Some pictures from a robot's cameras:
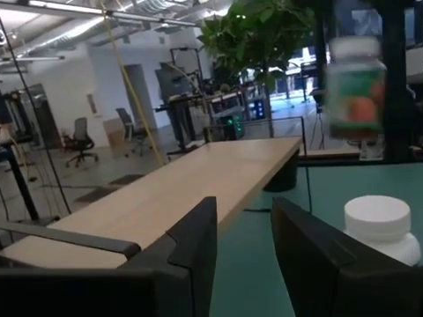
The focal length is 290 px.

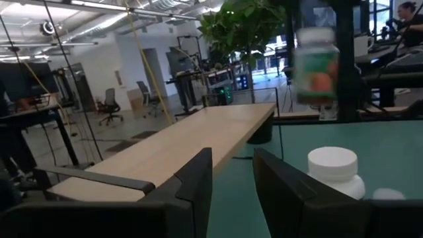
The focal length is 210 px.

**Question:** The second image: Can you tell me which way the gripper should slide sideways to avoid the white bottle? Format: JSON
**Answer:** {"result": "left"}

